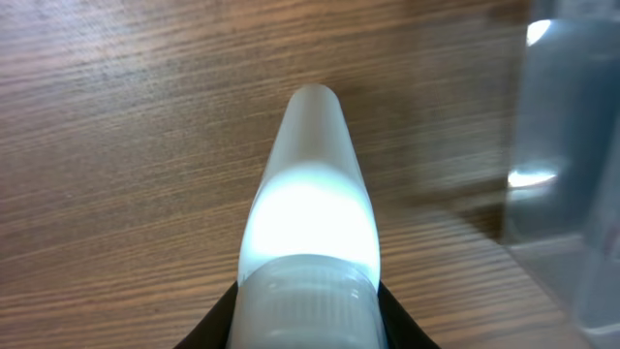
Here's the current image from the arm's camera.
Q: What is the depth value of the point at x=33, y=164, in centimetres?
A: 16.4 cm
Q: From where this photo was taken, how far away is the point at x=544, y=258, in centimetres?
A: 23.1 cm
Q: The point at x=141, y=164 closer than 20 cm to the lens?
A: Yes
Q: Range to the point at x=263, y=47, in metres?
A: 0.151 m
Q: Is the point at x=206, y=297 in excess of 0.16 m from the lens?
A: Yes
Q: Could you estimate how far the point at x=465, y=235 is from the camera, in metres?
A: 0.217 m
